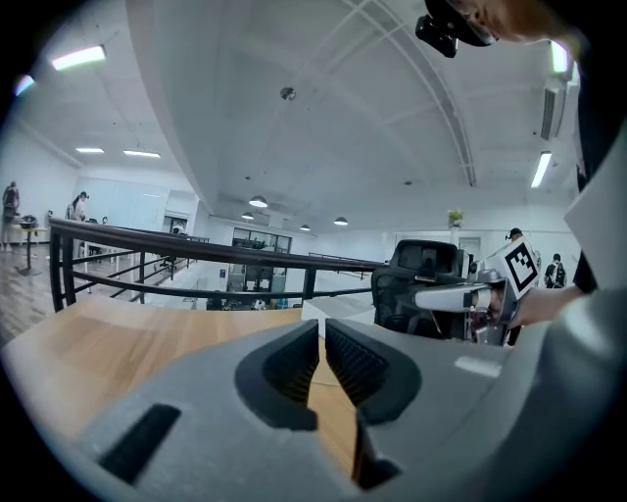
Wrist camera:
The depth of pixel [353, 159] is 3.41 m.
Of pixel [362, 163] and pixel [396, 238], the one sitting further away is pixel [396, 238].
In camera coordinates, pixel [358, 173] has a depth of 3.96 m.
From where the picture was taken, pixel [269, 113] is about 2.16 m away.
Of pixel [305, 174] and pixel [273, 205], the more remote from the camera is pixel [273, 205].
